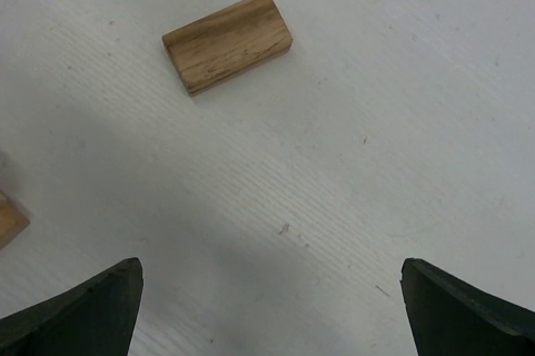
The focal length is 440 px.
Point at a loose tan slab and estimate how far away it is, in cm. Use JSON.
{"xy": [226, 41], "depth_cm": 21.7}
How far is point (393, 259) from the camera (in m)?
0.237
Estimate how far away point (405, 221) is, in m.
0.239
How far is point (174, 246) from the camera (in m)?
0.222
